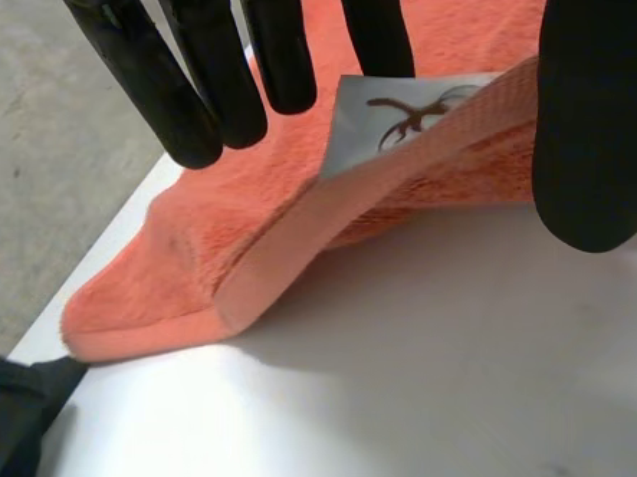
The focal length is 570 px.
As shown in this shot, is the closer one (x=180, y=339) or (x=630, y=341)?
(x=630, y=341)

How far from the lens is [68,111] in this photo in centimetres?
59.6

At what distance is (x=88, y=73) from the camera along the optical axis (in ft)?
1.99

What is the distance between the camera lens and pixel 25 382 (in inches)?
10.41

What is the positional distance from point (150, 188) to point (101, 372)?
304 millimetres

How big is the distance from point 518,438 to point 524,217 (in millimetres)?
66

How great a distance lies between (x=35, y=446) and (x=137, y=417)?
0.219 ft

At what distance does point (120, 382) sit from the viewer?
0.29 metres

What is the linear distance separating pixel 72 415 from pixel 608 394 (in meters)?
0.27

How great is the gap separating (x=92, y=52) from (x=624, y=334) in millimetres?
622

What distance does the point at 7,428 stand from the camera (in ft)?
0.82

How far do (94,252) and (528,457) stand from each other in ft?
1.78

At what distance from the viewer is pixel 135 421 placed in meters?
0.25

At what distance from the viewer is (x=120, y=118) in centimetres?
62.4

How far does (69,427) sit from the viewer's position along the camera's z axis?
29.5 centimetres

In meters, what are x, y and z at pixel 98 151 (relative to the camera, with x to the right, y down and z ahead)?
(-0.234, -0.094, 0.612)

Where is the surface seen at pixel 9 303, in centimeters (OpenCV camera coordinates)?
(-30.0, 6.3, 57.0)

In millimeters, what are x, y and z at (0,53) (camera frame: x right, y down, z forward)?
(-312, -183, 562)

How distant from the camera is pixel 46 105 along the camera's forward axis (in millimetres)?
585
